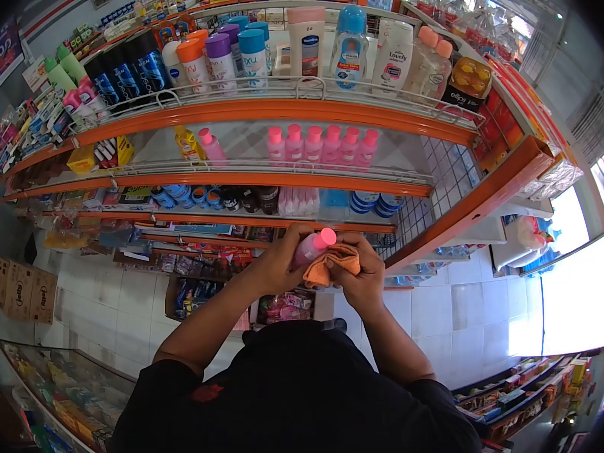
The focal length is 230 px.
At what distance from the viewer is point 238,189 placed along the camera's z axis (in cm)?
67.6

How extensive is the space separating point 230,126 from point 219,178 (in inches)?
5.69

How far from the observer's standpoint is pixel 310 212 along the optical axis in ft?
2.35

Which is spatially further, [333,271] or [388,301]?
[388,301]

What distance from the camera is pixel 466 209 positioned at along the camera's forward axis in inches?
16.28

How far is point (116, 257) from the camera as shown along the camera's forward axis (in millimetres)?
1497

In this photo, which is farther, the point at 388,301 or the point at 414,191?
the point at 388,301

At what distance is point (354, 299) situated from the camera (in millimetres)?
349

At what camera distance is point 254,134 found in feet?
1.76

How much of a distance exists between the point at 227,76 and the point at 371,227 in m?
0.61

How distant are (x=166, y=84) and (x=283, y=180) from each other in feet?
1.17

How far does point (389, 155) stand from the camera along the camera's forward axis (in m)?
0.53

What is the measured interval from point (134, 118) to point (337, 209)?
623 millimetres

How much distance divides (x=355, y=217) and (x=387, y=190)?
19.4 cm

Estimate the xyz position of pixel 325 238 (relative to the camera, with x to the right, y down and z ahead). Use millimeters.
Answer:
(32, 16, 316)

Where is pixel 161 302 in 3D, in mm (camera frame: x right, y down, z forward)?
(-1100, 599, 1514)

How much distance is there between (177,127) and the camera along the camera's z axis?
1.310 feet

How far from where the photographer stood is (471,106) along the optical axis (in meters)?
0.29

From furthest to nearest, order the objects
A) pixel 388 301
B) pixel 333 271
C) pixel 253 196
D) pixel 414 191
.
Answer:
pixel 388 301 > pixel 253 196 > pixel 414 191 > pixel 333 271

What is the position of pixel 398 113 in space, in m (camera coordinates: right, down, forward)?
(0.159, -0.183, 0.323)

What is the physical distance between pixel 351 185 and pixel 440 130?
0.26 meters

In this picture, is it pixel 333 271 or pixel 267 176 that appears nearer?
pixel 333 271

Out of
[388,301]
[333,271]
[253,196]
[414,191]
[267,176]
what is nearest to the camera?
[333,271]
